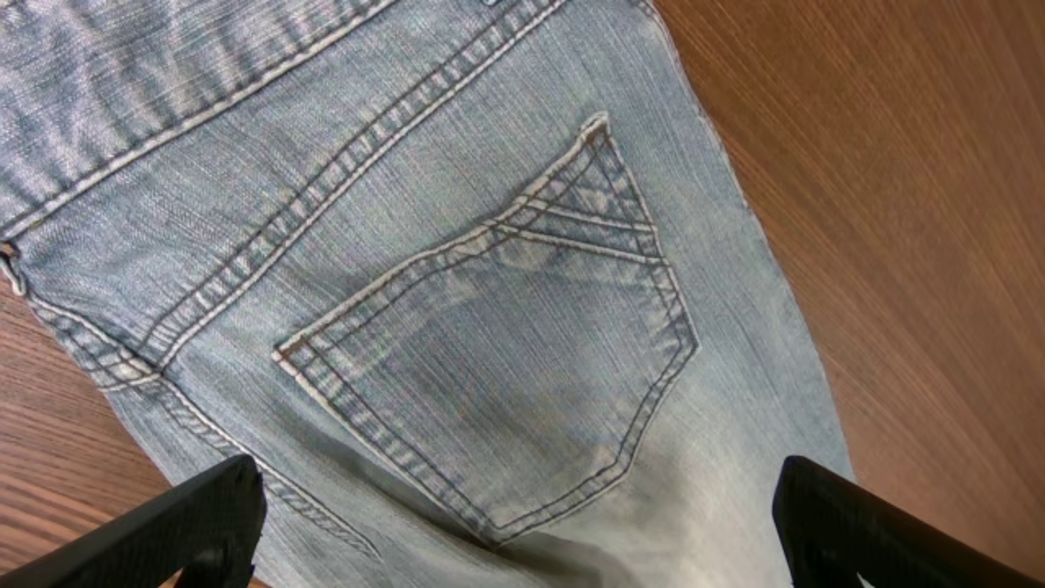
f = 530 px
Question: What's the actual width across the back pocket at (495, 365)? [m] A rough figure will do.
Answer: 0.14 meters, roughly.

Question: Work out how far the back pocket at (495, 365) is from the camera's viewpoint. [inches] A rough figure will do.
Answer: About 9 inches.

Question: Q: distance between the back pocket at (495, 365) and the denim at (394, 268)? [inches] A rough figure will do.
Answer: 2 inches or so.

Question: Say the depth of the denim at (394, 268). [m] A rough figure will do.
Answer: 0.20 meters or so.

